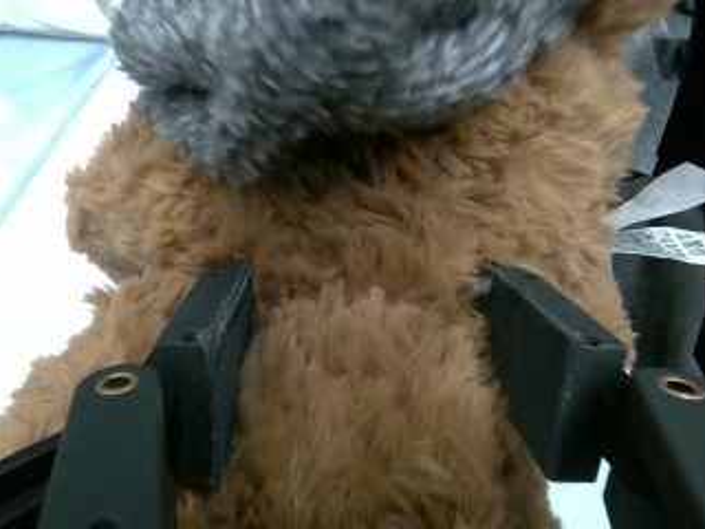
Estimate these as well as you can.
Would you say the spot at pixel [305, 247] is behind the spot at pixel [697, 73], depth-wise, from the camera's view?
No.
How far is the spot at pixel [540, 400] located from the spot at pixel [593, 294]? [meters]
Approximately 0.040 m.
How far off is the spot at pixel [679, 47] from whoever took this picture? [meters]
Approximately 1.345 m.
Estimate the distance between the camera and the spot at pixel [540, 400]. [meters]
Approximately 0.076 m.
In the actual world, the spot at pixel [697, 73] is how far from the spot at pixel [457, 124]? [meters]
Approximately 0.452 m.
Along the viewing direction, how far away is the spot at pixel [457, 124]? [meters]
Approximately 0.103 m.
